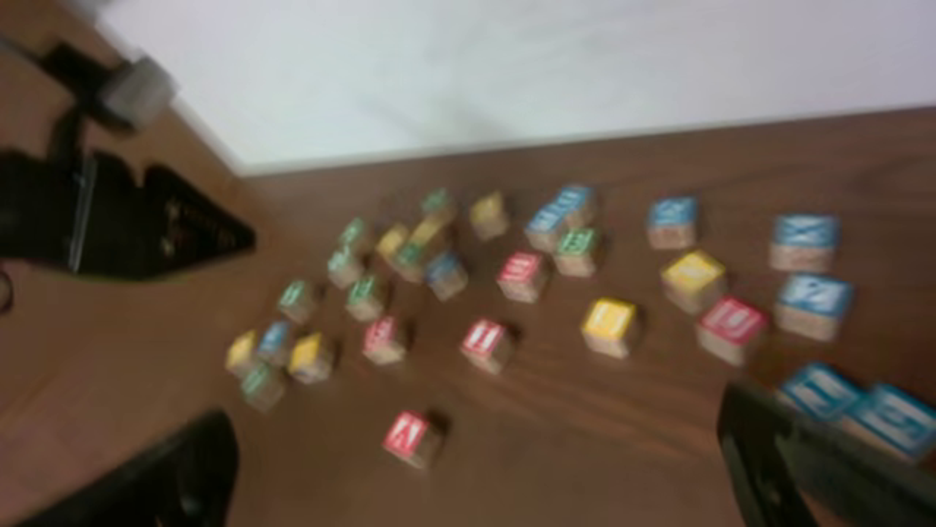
### Camera's view: is rightward or leftward the way to push the blue block @ x=821, y=393 so it ends up touching the yellow block @ x=609, y=319?
a) rightward
b) leftward
b) leftward

### Would it be a mistake to describe the yellow block @ x=609, y=319 as being to the right of the blue block @ x=821, y=393 in this photo?
a) no
b) yes
b) yes

